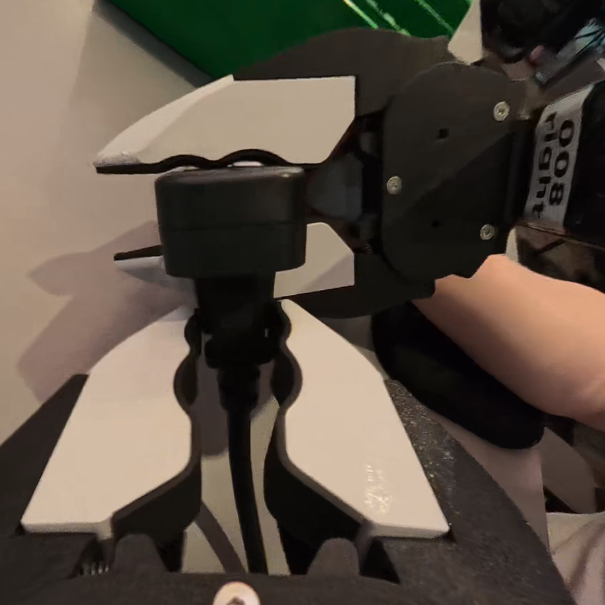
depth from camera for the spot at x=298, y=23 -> 27.7 centimeters
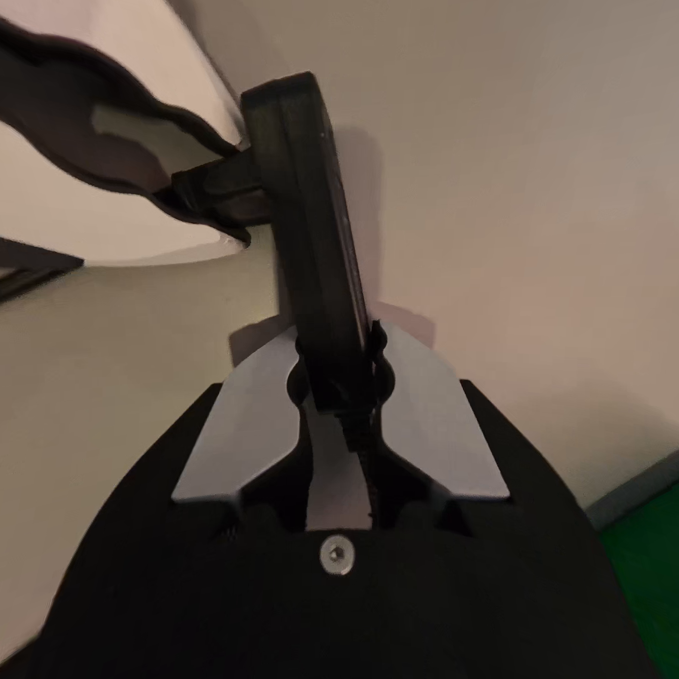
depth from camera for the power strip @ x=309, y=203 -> 10.0 centimeters
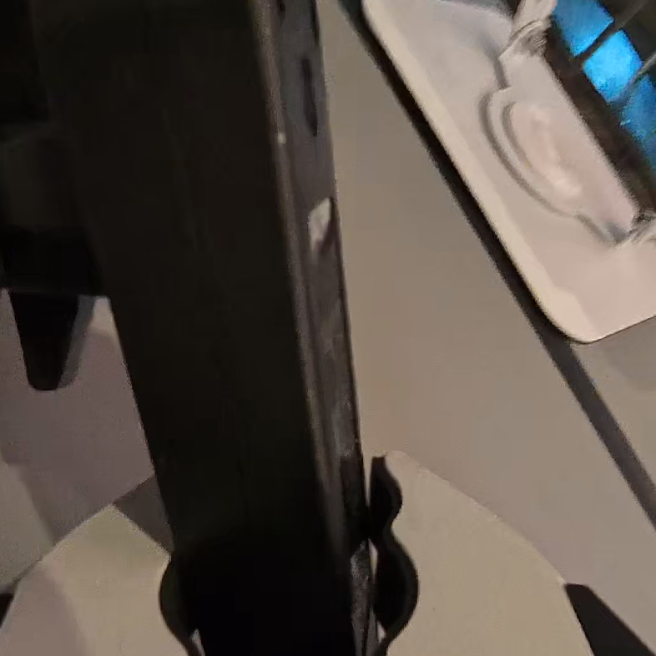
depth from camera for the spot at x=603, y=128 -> 291.1 centimeters
